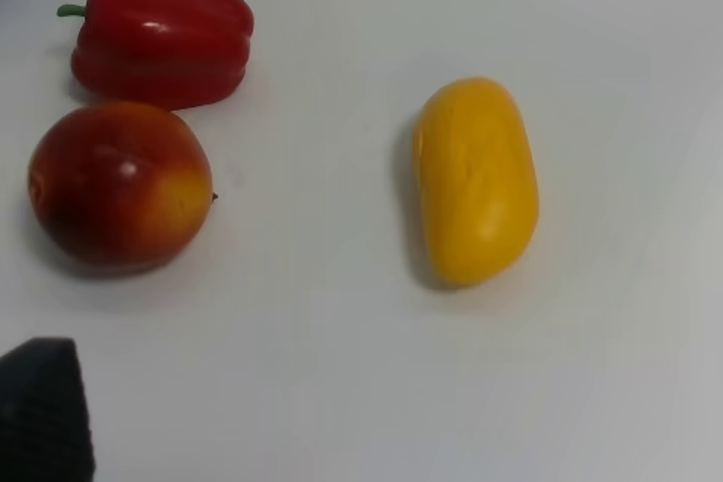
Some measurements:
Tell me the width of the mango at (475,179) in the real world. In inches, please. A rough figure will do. 2 inches
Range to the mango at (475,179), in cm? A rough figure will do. 43 centimeters
